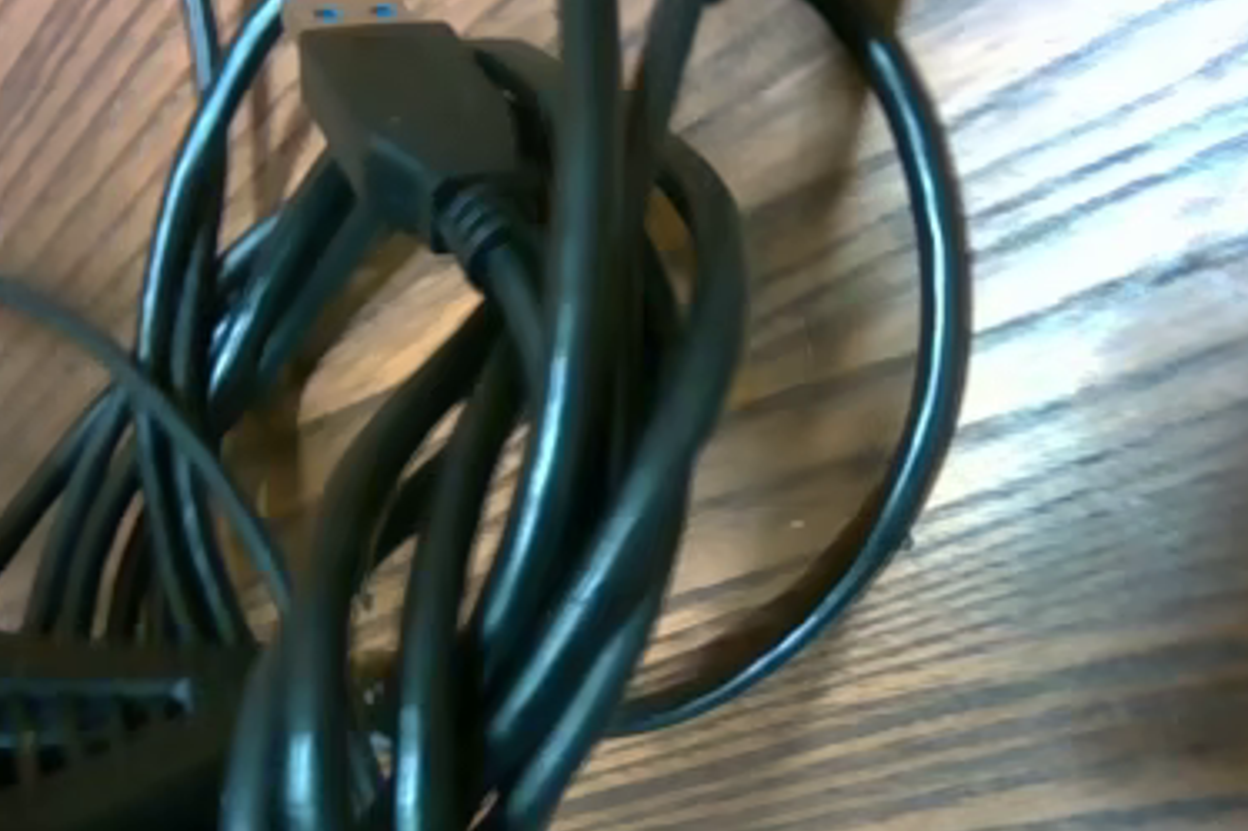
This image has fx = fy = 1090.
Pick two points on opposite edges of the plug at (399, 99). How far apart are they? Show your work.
Real size ≈ 2.0 cm
Edges: (330, 150), (468, 50)
Size in pixels = √((468 − 330)² + (150 − 50)²) = 170 px
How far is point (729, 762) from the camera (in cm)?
14.2
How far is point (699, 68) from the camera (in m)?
0.130
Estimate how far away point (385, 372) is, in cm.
16.1
